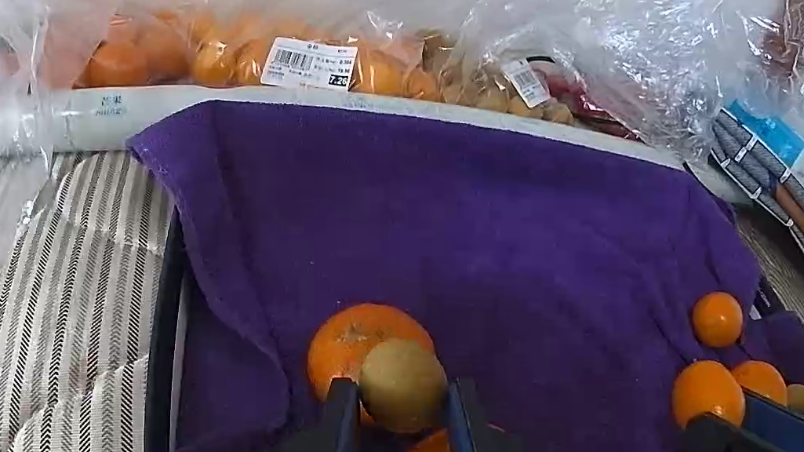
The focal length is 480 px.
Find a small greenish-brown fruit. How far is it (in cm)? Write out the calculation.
Location: (402, 382)
Opposite edges: (387, 428), (416, 343)
Apparent size = √((416 - 387)² + (428 - 343)²) = 90 px
True size ≈ 2.5 cm
Depth = focal length · true size / apparent size = 480 · 2.5 / 90 = 13.3 cm
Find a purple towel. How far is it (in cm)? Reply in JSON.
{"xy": [555, 268], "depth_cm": 23.9}
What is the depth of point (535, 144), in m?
0.27
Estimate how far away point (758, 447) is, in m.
0.13
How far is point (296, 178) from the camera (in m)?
0.22
